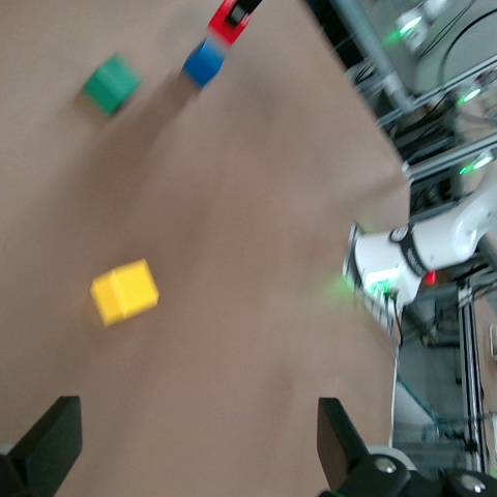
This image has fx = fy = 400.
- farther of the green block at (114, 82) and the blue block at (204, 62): The blue block
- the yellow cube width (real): 7.3 cm
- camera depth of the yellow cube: 46.6 cm
